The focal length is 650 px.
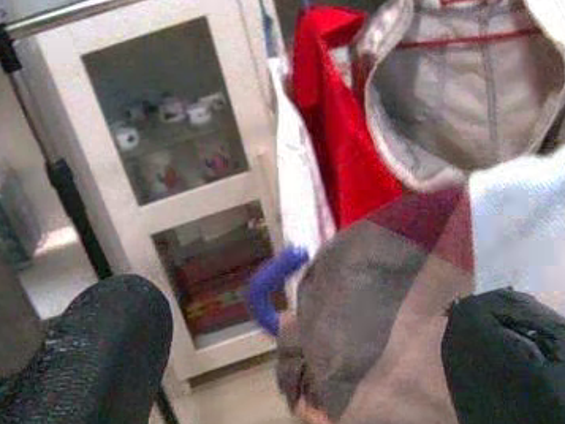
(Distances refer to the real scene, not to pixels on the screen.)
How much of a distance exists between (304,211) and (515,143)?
346 mm

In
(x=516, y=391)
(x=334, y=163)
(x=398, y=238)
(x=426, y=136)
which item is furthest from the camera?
(x=426, y=136)

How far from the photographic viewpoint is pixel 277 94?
629mm

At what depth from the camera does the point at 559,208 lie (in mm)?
152

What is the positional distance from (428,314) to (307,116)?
1.689ft

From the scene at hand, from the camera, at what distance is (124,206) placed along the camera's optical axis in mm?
1141

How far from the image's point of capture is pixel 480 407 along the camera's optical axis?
0.09 m

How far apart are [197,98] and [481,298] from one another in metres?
1.17

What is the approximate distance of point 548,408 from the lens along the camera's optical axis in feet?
0.23

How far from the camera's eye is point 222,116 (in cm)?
122.1

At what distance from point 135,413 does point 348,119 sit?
1.835ft

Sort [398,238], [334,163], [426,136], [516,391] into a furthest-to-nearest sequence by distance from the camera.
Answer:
[426,136], [334,163], [398,238], [516,391]

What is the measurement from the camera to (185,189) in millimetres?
1269

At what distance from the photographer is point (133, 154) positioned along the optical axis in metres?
1.19

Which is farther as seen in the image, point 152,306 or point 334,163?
point 334,163

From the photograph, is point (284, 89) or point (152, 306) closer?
point (152, 306)

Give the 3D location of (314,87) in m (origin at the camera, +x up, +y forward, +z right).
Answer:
(0.125, 0.670, 0.031)

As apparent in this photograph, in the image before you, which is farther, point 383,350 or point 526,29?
point 526,29

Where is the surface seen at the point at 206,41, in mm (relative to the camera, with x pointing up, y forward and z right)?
(304, 1183, -139)

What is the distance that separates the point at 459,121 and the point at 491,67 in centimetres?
8.1

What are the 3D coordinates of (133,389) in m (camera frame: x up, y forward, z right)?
(-0.022, 0.079, -0.019)

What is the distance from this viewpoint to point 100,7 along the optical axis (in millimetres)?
719

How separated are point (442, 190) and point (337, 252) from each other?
35mm
